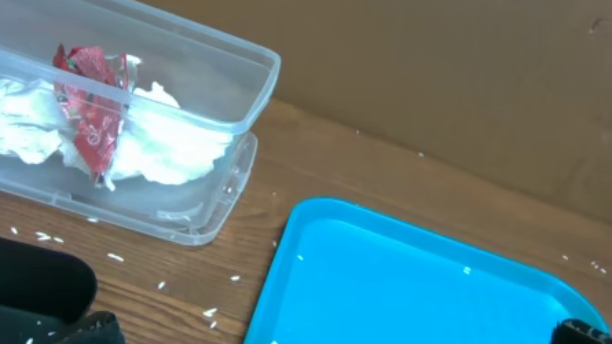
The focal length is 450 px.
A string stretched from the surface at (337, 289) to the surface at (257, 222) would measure 0.09 m.
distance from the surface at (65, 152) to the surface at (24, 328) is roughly 0.15 m
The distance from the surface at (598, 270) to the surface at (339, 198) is 0.33 m.
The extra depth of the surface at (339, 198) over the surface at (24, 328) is 0.21 m.
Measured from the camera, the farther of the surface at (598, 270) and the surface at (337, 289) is the surface at (598, 270).
